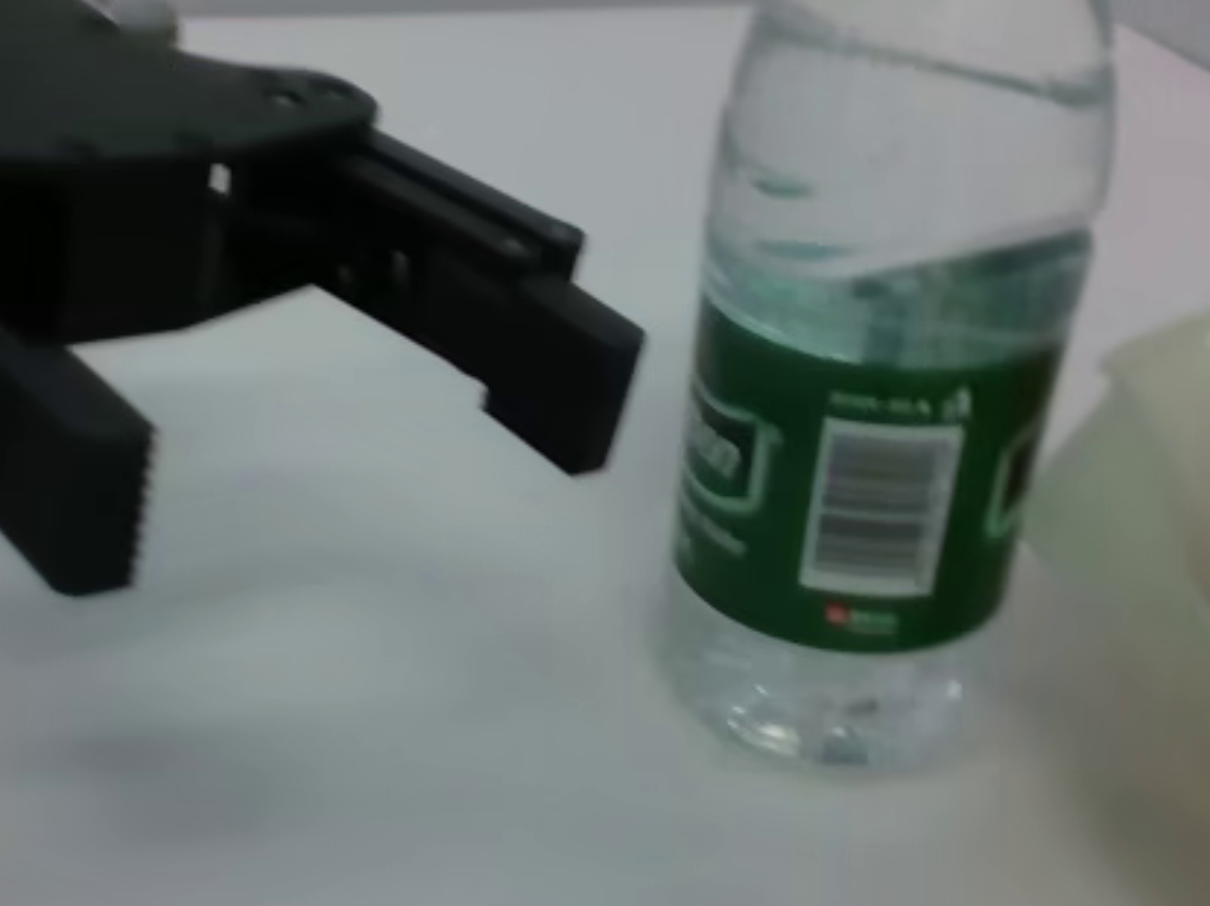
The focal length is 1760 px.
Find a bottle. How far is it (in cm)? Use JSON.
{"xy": [889, 422], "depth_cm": 27.1}
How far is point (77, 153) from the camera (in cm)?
20.2
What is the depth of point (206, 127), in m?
0.22
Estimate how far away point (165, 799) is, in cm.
30.2
